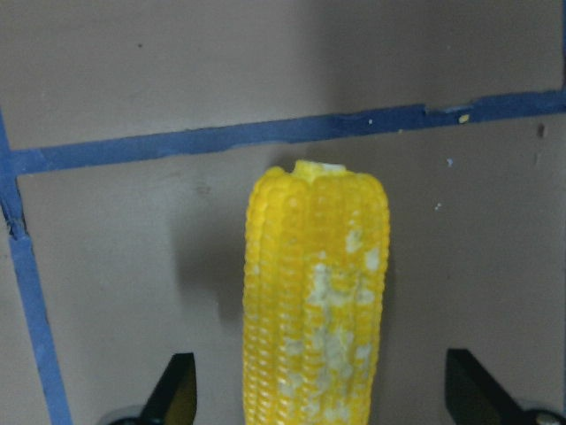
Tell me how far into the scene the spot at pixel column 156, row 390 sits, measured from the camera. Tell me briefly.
Its depth is about 120 mm.
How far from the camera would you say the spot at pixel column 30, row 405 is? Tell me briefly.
I'd say 189 mm.
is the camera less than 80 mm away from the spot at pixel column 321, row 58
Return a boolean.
false
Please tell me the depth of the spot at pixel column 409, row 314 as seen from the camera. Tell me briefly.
About 182 mm.
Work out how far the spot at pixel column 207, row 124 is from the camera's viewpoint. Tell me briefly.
It's 165 mm away.
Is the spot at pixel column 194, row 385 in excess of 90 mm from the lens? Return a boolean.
true
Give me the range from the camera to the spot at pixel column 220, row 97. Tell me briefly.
163 mm or so.
